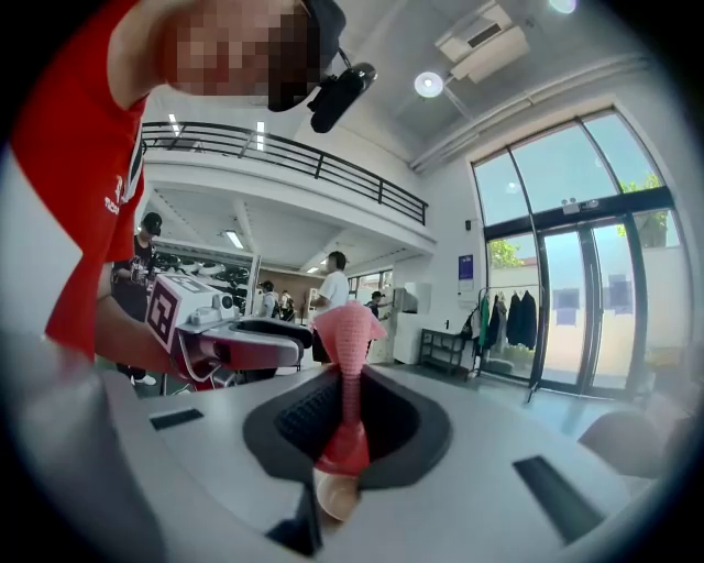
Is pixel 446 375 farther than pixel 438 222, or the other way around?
pixel 438 222

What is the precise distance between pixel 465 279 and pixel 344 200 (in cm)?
266.5

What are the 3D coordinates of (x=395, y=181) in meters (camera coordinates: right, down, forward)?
(1.004, -2.491, 3.726)

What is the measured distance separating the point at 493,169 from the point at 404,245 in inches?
109.72

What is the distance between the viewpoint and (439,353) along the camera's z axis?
301.7 cm

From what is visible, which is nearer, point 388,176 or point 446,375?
point 446,375

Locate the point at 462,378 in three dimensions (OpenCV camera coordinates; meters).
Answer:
(1.832, 1.662, 2.311)

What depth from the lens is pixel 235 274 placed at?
2049 mm

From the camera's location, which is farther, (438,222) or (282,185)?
(438,222)

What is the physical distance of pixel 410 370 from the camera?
2844 millimetres

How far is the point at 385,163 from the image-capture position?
3.668 meters

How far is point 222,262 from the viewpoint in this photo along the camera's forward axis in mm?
2113

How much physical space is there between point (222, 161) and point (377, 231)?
273.3 centimetres

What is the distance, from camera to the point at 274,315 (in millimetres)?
3200

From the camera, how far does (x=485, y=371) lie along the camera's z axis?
7.912 ft

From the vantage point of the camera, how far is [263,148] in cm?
231.0

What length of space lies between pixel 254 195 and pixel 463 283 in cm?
385.2
